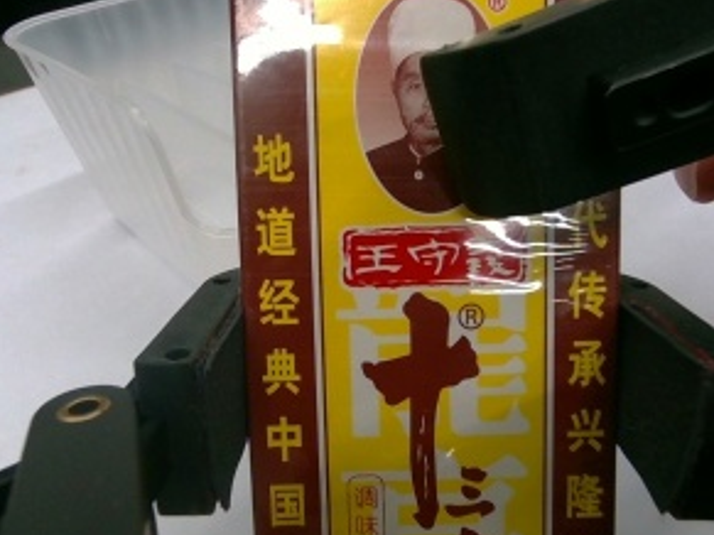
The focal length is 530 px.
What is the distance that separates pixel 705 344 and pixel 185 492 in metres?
0.068

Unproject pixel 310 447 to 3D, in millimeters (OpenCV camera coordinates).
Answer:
(-7, 26, 76)

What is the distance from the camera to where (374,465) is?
2.97 inches

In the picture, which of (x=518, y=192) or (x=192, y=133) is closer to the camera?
(x=518, y=192)

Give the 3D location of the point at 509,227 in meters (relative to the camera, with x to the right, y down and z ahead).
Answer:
(0.021, -0.006, 0.073)

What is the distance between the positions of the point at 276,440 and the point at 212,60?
261mm

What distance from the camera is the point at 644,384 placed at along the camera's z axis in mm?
71

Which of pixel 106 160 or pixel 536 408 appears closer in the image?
pixel 536 408

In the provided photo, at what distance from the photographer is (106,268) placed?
251 mm

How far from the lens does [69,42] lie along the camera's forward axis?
239 millimetres

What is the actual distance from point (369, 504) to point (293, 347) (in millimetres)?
25

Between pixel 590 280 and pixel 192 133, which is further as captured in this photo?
pixel 192 133

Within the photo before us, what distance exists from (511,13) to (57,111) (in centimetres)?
21.6

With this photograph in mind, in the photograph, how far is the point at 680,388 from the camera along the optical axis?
0.210 ft

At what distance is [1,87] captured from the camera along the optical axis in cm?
149.1

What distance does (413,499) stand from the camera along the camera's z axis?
76mm

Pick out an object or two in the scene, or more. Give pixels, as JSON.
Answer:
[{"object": "clear plastic tray", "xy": [128, 101]}]

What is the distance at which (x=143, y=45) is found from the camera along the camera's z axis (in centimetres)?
26.3
